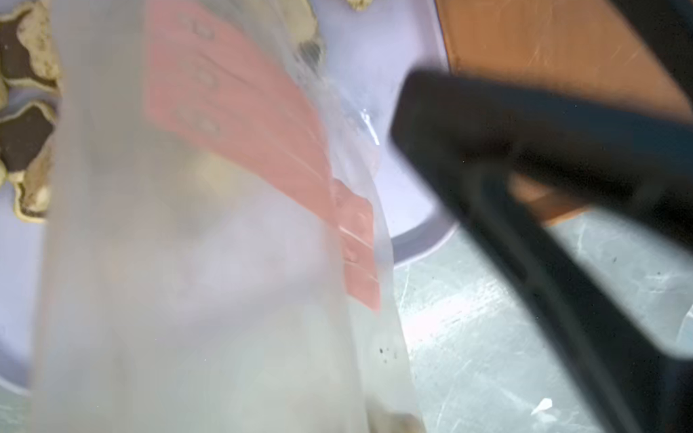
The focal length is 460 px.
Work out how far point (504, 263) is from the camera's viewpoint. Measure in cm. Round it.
Around 7 centimetres.

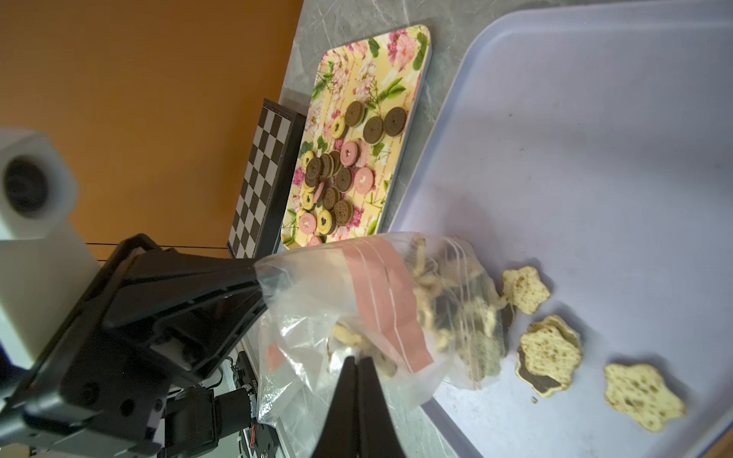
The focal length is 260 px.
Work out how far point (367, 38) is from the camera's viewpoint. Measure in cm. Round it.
Around 32 centimetres.

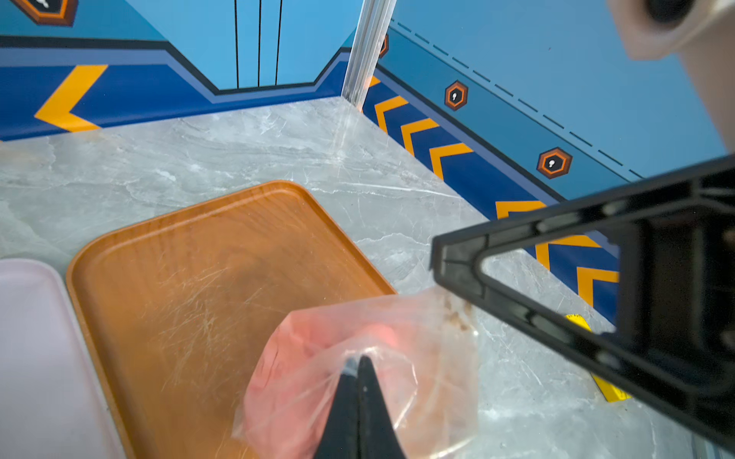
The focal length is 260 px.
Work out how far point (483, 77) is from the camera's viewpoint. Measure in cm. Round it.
Around 44 centimetres.

